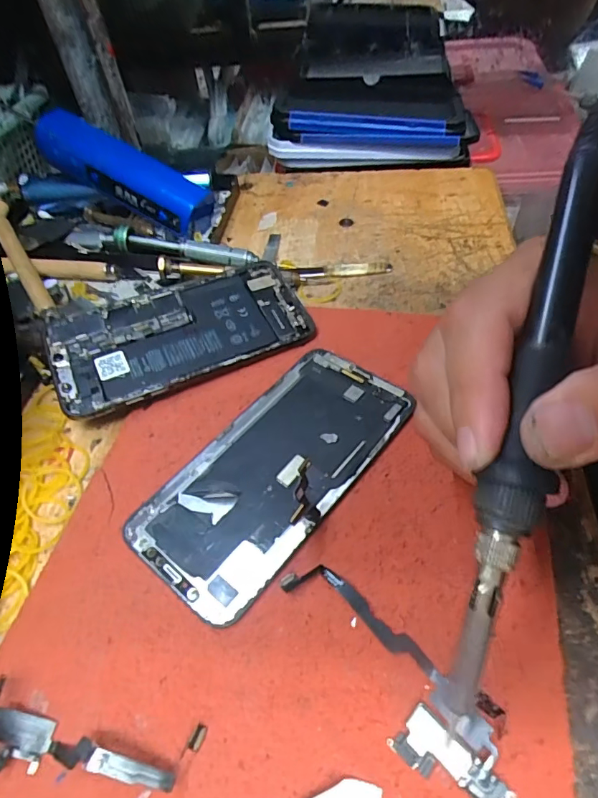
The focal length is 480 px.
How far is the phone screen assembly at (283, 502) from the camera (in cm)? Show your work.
Edges: (166, 584), (376, 375)
Real span ≈ 13.8 cm
Apparent span = sqrt((376 - 166)^2 + (584 - 375)^2) = 296 px
Depth = focal length * real span / apparent span = 480 * 13.8 / 296 = 22.4 cm
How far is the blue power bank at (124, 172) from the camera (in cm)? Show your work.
Edges: (34, 123), (208, 218)
Real span ≈ 14.5 cm
Apparent span = sqrt((208 - 34)^2 + (218 - 123)^2) = 198 px
Depth = focal length * real span / apparent span = 480 * 14.5 / 198 = 35.2 cm
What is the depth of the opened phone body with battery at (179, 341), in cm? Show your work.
Edges: (50, 369), (303, 305)
Real span ≈ 14.8 cm
Apparent span = sqrt((303 - 50)^2 + (369 - 305)^2) = 261 px
Depth = focal length * real span / apparent span = 480 * 14.8 / 261 = 27.2 cm
